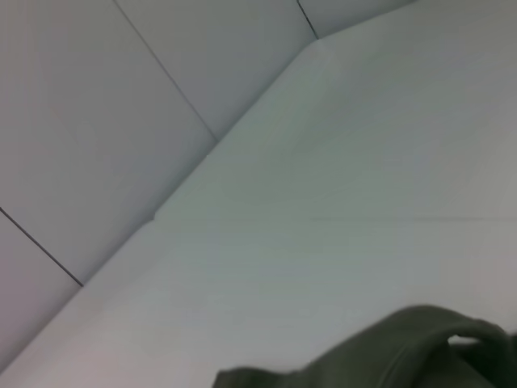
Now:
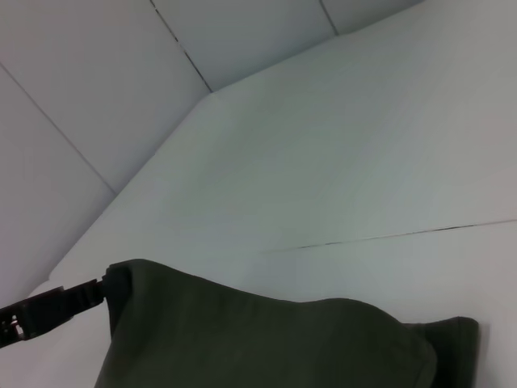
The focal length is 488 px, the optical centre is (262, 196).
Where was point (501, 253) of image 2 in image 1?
out of view
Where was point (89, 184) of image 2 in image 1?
[193, 129]
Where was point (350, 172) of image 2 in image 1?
[488, 140]
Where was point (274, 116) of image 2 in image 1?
[391, 69]
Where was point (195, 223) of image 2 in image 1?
[302, 179]
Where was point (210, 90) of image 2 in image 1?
[316, 37]
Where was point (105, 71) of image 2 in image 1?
[214, 13]
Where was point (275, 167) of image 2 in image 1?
[394, 127]
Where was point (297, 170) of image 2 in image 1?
[420, 132]
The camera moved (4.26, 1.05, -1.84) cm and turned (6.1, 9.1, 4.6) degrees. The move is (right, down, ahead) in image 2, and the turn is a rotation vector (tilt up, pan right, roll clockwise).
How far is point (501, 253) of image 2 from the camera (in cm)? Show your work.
Match in image 1: out of view, so can't triangulate
Estimated depth ≈ 34.5 cm
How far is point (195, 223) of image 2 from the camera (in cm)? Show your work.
Match in image 1: (302, 179)
Lens distortion: small
Without the rotation = (302, 179) rotated by (-6.1, -9.1, -4.6) degrees = (225, 231)
Disparity in x = 225 - 195 = 30 px
Pixels from centre = 225 - 262 = -37 px
Depth = (focal length × move right - pixels from centre × move ahead) / disparity = (488 × 4.26 - (-37) × (-1.84)) / 30 = (2078.88 - 68.08) / 30 = 2010.8 / 30 = 67.0 cm
